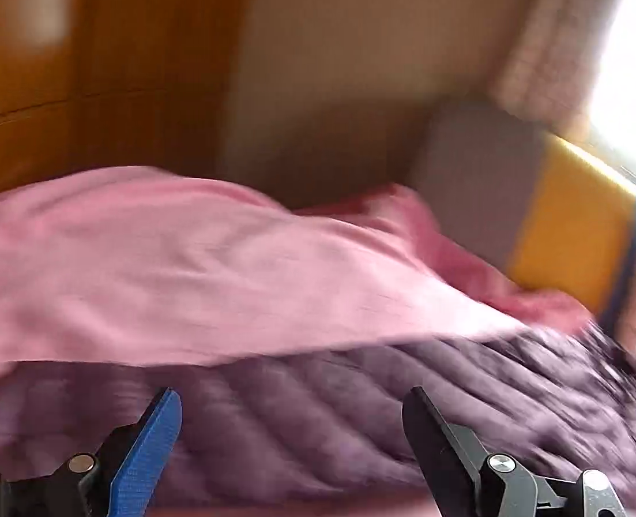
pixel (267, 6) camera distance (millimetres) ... 1183
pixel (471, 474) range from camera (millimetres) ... 68
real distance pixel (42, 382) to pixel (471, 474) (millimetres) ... 272
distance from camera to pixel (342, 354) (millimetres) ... 300
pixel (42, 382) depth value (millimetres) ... 192
